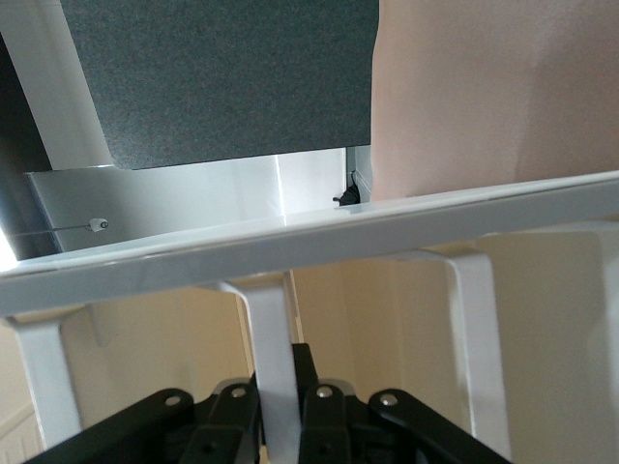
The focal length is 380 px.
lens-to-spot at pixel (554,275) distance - 172 mm
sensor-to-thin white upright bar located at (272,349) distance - 112 mm
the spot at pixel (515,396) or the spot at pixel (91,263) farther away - The spot at pixel (515,396)
